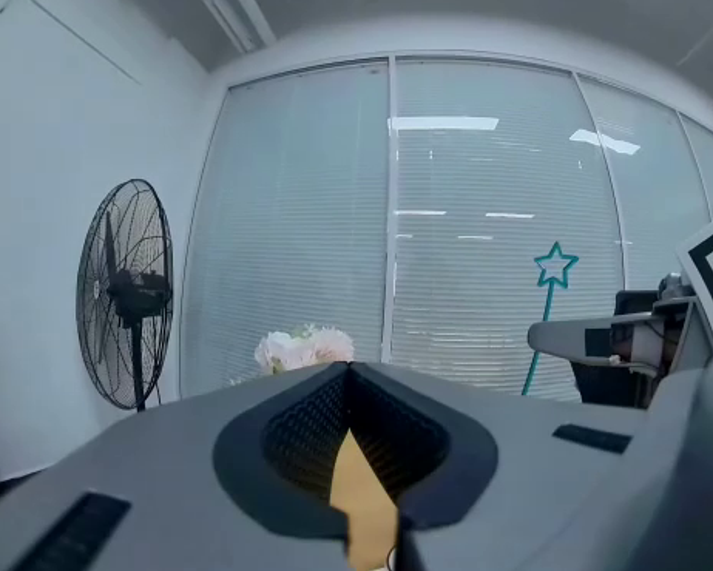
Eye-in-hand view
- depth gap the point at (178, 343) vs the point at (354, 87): 16.2 cm.
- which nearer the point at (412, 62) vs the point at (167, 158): The point at (412, 62).
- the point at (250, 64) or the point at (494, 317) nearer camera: The point at (494, 317).
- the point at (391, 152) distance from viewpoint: 93.9 cm.
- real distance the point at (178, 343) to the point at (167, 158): 111.4 cm.
